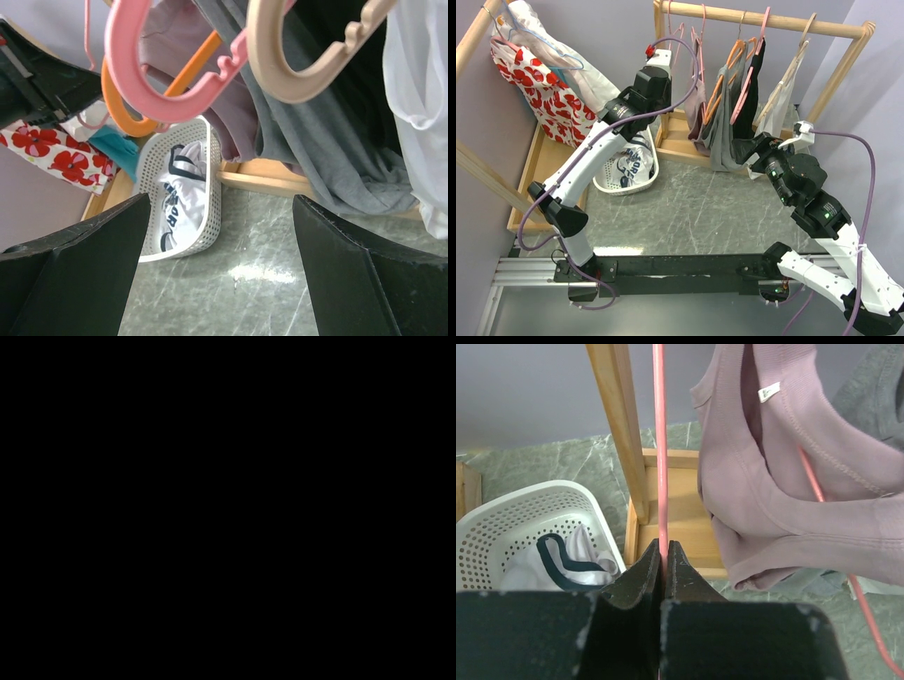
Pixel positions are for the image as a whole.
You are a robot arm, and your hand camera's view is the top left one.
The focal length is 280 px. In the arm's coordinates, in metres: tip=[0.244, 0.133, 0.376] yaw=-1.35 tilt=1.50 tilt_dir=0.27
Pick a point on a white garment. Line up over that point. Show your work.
White garment: at (420, 84)
Where the gripper would land: (361, 299)
Gap right in the image ≈ 0.126 m
Gap up in the image ≈ 0.106 m
Image right, in the arm's axes = (cos(yaw), sin(yaw)) = (cos(-1.35), sin(-1.35)) = (0.219, -0.976)
Image up, in the arm's axes = (-sin(yaw), cos(yaw)) = (0.976, 0.219)
Move = gap right × image right + gap up × image up = 0.126 × (0.219, -0.976) + 0.106 × (0.976, 0.219) = (0.131, -0.100) m
New position = tip + move = (0.244, 0.133) + (0.131, -0.100) = (0.375, 0.033) m
Length of the move = √(0.131² + (-0.100)²) = 0.165 m
Lined up before the move (within 0.02 m)? 0.165 ≥ 0.02, so no
